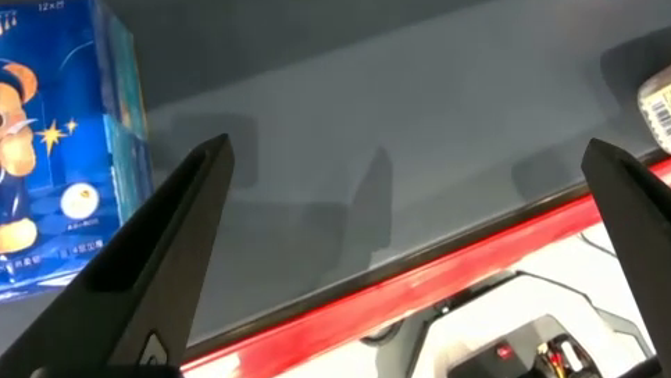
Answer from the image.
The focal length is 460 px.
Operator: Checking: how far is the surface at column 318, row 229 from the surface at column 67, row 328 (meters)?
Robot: 0.20 meters
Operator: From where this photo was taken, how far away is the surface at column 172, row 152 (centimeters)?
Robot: 29 centimeters
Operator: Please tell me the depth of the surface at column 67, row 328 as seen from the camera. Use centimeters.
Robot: 8 centimeters
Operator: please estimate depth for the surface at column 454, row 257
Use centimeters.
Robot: 28 centimeters
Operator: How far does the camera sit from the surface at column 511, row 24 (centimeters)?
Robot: 30 centimeters
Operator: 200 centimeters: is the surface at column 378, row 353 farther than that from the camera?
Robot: No
